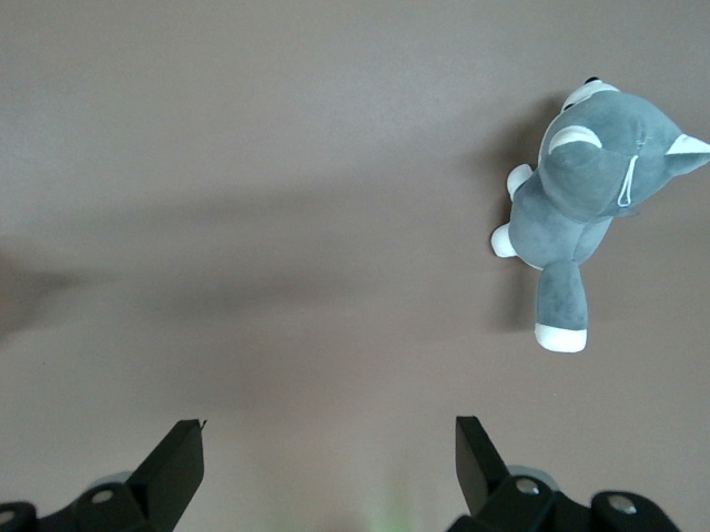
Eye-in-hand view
Counting only the direction the gripper points, the cat plush is ahead of the jaw tips by twenty-one centimetres.
In the gripper's frame, the cat plush sits relative to its pointing line, up or down, at fourteen centimetres up.
Compared with the fingertips, the cat plush sits off to the side by twenty-three centimetres to the right.
